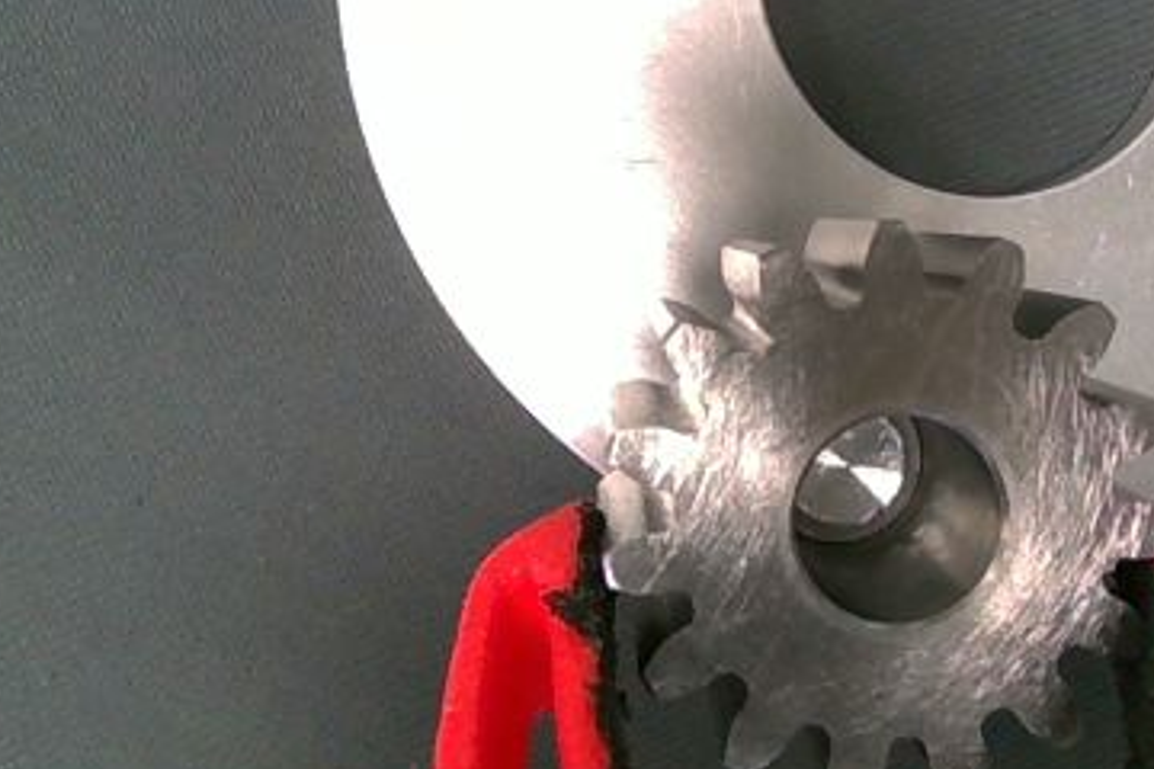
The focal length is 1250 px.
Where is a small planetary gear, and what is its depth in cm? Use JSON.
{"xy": [879, 571], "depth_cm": 9.3}
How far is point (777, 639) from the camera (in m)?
0.087
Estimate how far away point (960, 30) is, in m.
0.139
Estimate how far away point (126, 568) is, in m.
0.126
